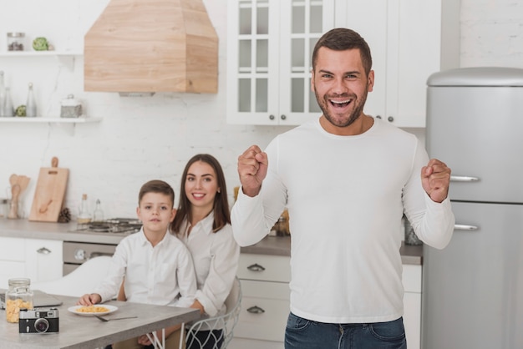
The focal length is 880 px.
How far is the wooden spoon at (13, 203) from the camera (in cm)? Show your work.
Edge pixels: (16, 184), (13, 218)
Real span across the line of sight ≈ 22.2 cm
Span in pixels = √((16 − 13)² + (218 − 184)²) = 34 px
Distance from the camera = focal length × real span / span in pixels = 880 × 22.2 / 34 = 574.6 cm
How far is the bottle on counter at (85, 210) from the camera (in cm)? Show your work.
Edge pixels: (84, 193), (84, 223)
Real span across the line of sight ≈ 18.2 cm
Span in pixels = 223 − 193 = 30 px
Distance from the camera = focal length × real span / span in pixels = 880 × 18.2 / 30 = 533.9 cm
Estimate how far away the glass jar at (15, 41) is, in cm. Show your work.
Edge pixels: (15, 32), (15, 51)
Real span across the line of sight ≈ 11.9 cm
Span in pixels = 51 − 32 = 19 px
Distance from the camera = focal length × real span / span in pixels = 880 × 11.9 / 19 = 551.2 cm
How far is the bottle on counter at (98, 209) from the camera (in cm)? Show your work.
Edge pixels: (98, 198), (98, 221)
Real span across the line of sight ≈ 13.9 cm
Span in pixels = 221 − 198 = 23 px
Distance from the camera = focal length × real span / span in pixels = 880 × 13.9 / 23 = 531.8 cm
